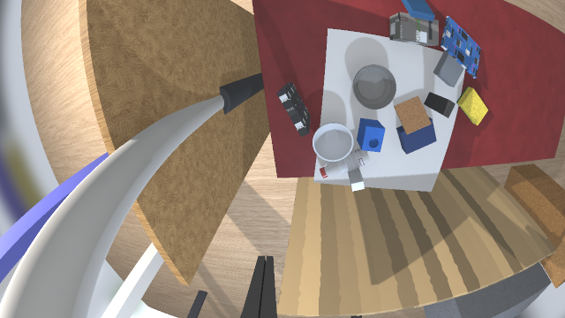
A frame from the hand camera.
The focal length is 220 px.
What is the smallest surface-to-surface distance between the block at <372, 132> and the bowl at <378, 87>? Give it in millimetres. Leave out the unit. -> 36
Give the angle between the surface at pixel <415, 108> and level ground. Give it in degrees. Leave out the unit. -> 32
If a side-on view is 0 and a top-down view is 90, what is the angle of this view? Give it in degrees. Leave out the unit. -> 62
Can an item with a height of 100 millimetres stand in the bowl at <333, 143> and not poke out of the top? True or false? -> False.
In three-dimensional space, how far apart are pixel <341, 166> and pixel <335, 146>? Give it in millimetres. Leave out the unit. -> 58
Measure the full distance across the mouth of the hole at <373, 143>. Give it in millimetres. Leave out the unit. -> 25
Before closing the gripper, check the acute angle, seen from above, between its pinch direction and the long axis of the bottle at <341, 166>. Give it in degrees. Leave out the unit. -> 30
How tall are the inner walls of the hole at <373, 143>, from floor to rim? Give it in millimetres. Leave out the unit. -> 10
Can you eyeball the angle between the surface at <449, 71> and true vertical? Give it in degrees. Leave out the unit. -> 90
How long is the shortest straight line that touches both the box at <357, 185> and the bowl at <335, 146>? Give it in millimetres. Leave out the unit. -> 59
